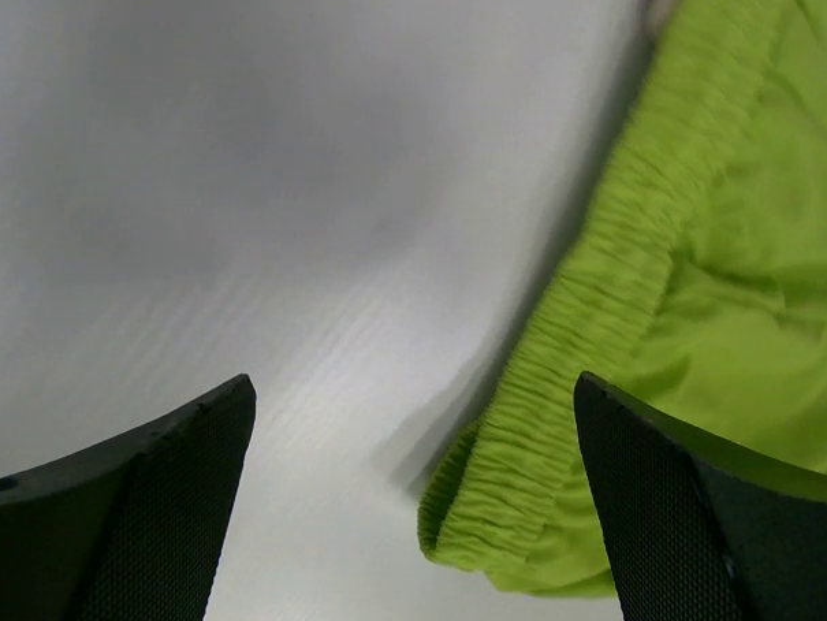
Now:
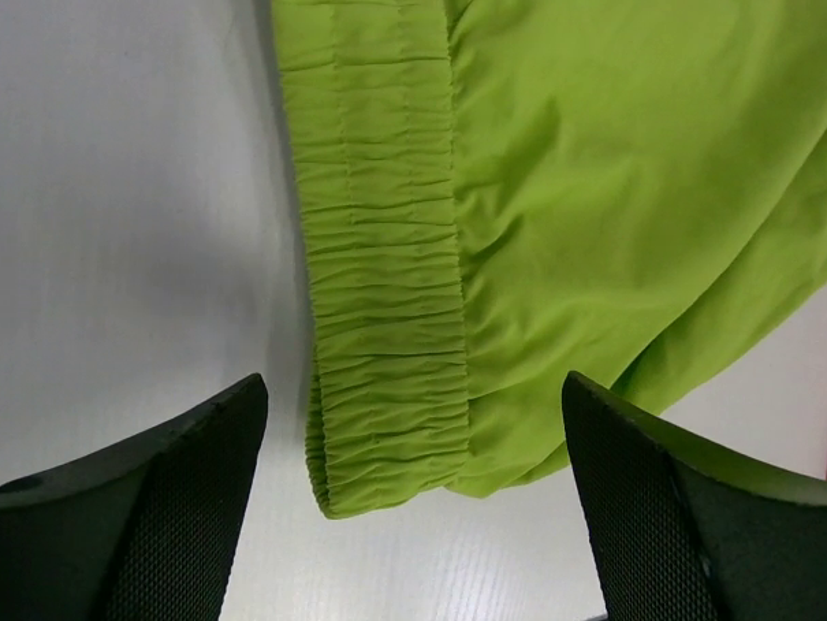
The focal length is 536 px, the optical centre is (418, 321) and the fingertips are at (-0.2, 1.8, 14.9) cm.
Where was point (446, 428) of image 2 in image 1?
[523, 535]
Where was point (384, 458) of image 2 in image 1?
[480, 537]
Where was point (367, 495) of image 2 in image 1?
[458, 556]
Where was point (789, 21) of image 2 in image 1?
out of view
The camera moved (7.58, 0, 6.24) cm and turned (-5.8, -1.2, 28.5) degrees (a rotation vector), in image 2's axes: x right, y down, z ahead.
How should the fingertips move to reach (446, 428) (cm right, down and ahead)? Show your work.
Same point in image 1: (523, 535)
Lens distortion: small
Corrected for the turn = (523, 535) rotated by (5.8, 1.2, -28.5) degrees = (606, 402)
Disparity in x = 606 − 446 = 160 px
Pixels from centre = 606 − 418 = 188 px
Depth = (focal length × move right − pixels from centre × move ahead) ÷ disparity = (536 × 7.58 − 188 × 6.24) ÷ 160 = (4062.88 − 1173.12) ÷ 160 = 2889.76 ÷ 160 = 18.1 cm
Right of the camera = (x − centre x) × depth ÷ focal length = (446 − 418) × 18.1 ÷ 536 = 0.9 cm
Down from the camera = (y − centre y) × depth ÷ focal length = (428 − 321) × 18.1 ÷ 536 = 3.6 cm
From the fingertips = (right, down, depth) − fingertips = (0.9, 3.6, 18.1) − (-0.2, 1.8, 14.9) = (1.1, 1.8, 3.2) cm
If I closed now, would that point be between the fingertips? no
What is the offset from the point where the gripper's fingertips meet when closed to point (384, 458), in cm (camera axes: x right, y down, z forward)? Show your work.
Same point in image 1: (480, 537)
Lens distortion: small
Corrected for the turn = (480, 537) rotated by (5.8, 1.2, -28.5) degrees = (569, 423)
Disparity in x = 569 − 384 = 185 px
Pixels from centre = 569 − 418 = 151 px
Depth = (focal length × move right − pixels from centre × move ahead) ÷ disparity = (536 × 7.58 − 151 × 6.24) ÷ 185 = (4062.88 − 942.24) ÷ 185 = 3120.64 ÷ 185 = 16.9 cm
Right of the camera = (x − centre x) × depth ÷ focal length = (384 − 418) × 16.9 ÷ 536 = -1.1 cm
Down from the camera = (y − centre y) × depth ÷ focal length = (458 − 321) × 16.9 ÷ 536 = 4.3 cm
From the fingertips = (right, down, depth) − fingertips = (-1.1, 4.3, 16.9) − (-0.2, 1.8, 14.9) = (-0.9, 2.5, 2.0) cm
If I closed now, would that point be between the fingertips? no
